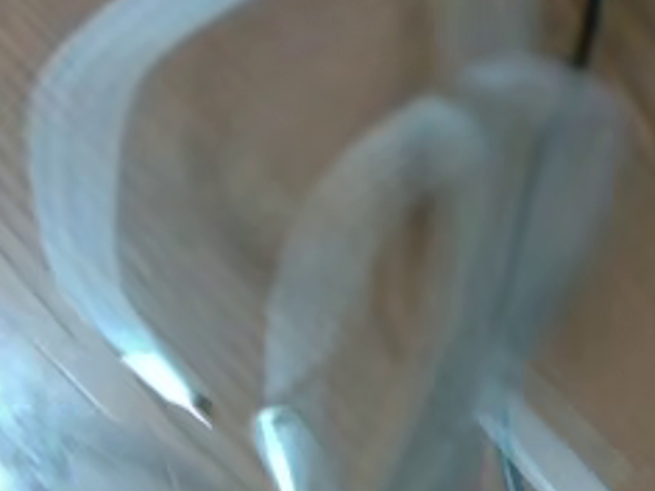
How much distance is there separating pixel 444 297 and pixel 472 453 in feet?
0.179

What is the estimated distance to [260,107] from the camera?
0.998 feet

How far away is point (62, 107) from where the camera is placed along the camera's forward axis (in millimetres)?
297

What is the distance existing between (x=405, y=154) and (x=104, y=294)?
4.39 inches

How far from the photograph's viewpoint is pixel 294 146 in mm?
305

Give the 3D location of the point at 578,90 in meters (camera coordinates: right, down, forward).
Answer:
(0.085, -0.052, 0.317)

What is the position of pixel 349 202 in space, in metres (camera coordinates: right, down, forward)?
(0.007, -0.014, 0.308)

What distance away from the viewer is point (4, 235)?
295mm

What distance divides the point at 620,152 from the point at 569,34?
0.142 ft

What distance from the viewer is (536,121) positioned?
0.316m

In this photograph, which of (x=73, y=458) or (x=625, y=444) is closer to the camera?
(x=73, y=458)

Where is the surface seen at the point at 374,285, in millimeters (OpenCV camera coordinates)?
(16, 14, 310)

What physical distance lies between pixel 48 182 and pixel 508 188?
0.509 feet

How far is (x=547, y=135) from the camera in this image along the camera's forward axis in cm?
31.6

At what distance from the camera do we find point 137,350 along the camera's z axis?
0.300 metres

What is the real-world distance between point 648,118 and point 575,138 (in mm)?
26

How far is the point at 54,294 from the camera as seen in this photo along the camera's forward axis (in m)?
0.297

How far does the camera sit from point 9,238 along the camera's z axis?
295mm

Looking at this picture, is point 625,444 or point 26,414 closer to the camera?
point 26,414

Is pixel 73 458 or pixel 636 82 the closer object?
pixel 73 458

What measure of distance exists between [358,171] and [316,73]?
35mm
